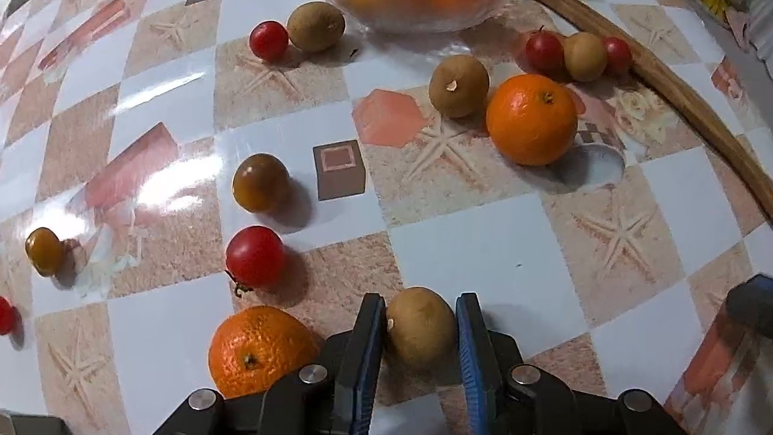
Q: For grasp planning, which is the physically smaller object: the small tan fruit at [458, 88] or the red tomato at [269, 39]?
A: the red tomato
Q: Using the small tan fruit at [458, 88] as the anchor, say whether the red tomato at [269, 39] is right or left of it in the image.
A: left
